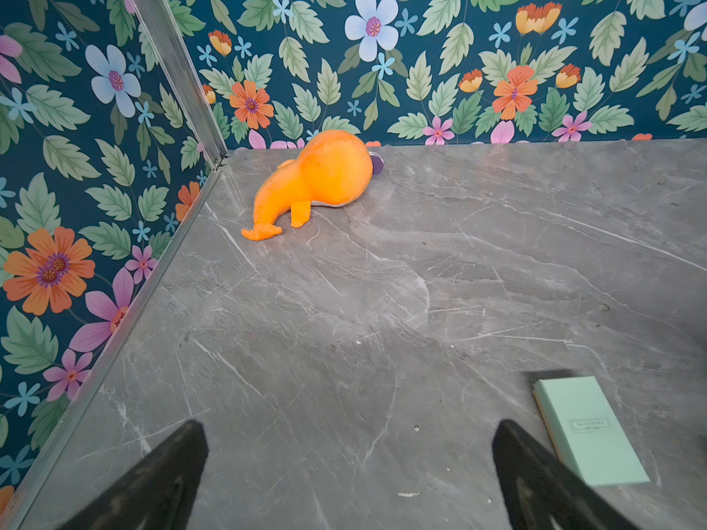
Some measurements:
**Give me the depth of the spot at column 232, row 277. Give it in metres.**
about 0.424 m

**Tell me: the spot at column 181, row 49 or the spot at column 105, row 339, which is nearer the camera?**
the spot at column 105, row 339

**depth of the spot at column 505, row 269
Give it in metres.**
about 0.392 m

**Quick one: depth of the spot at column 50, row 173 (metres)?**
about 0.365 m

